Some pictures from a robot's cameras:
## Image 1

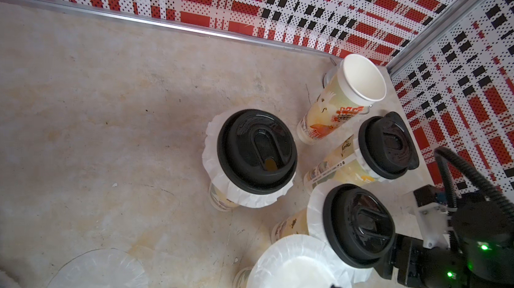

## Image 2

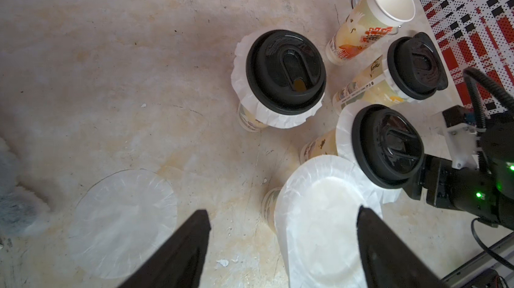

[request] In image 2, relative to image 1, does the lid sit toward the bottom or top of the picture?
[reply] top
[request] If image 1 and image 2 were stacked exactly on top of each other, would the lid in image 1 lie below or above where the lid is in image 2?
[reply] below
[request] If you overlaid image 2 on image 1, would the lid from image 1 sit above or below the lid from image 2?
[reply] below
